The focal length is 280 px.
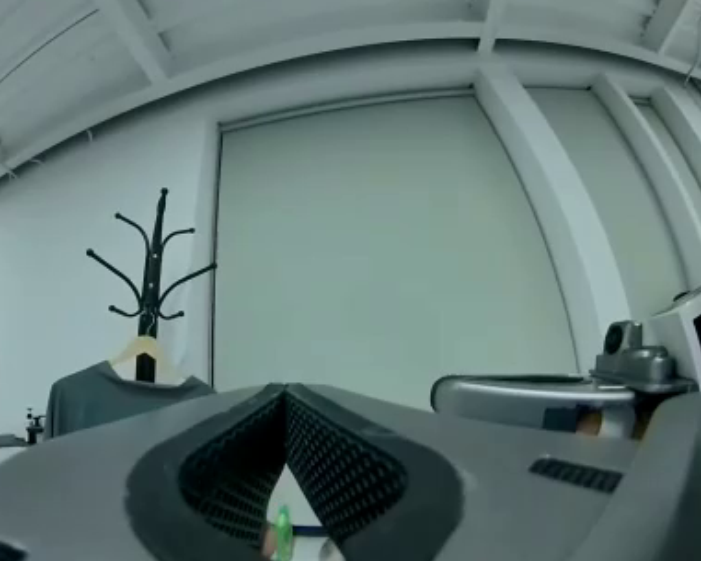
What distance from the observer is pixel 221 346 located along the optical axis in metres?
1.12

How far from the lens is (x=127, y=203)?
44.14 inches

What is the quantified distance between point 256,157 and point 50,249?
4.689 ft

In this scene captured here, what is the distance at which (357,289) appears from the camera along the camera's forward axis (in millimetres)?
1194

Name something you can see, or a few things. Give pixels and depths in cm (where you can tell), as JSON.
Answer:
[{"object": "black coat rack", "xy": [153, 265], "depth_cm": 71.2}, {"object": "pale wooden hanger", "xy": [144, 344]}]

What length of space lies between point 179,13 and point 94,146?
3.556 feet

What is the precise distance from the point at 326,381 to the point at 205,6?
6.444 ft

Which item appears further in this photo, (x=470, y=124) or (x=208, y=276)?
(x=470, y=124)

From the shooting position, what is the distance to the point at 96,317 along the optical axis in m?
0.97

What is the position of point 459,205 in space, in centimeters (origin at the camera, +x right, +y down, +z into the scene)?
(52.6, -34.8, 130.4)

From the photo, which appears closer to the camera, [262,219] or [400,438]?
[400,438]

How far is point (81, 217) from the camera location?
1.11 metres

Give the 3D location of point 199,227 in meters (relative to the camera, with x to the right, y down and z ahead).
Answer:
(-0.677, -0.238, 1.113)

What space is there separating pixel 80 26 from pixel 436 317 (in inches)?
95.20

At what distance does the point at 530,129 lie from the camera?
1237 millimetres

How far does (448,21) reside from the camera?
118.0cm

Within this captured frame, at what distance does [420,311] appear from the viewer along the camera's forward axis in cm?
117.6

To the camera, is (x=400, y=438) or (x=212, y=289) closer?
(x=400, y=438)
